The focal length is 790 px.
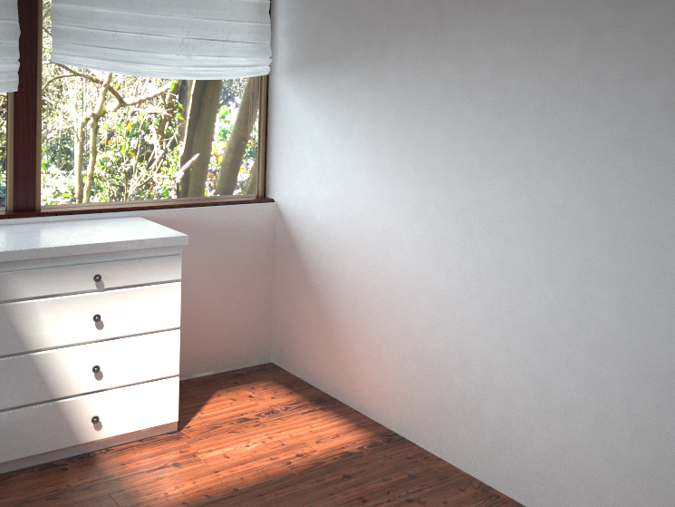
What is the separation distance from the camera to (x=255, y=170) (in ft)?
14.4

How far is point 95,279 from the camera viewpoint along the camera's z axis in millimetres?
3271

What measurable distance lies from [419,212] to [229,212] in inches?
48.9

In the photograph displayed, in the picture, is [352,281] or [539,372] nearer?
[539,372]

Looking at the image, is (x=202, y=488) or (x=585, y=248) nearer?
(x=585, y=248)

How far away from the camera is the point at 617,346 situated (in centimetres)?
268

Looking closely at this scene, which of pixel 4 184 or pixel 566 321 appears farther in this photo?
pixel 4 184

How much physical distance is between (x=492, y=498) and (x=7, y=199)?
8.15 ft

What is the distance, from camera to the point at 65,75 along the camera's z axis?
12.3 ft

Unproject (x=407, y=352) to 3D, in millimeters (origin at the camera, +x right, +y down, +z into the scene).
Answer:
(311, 432, 3594)

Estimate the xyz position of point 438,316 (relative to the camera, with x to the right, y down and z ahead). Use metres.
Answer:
(0.43, 0.26, 3.40)

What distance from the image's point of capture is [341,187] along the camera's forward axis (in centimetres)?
389

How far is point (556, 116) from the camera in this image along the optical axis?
277 centimetres

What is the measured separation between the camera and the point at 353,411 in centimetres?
394

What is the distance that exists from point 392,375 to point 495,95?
1397 millimetres

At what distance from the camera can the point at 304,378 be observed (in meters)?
4.32

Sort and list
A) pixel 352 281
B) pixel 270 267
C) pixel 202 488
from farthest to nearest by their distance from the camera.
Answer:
pixel 270 267 → pixel 352 281 → pixel 202 488

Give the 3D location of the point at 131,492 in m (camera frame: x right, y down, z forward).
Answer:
(-0.77, 0.88, 3.15)

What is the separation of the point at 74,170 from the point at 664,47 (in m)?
2.75

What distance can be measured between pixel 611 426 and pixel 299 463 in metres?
1.30

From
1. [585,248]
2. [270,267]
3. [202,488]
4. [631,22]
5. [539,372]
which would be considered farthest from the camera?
[270,267]

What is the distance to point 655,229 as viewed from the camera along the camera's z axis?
98.6 inches

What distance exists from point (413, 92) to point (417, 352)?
1.14 metres
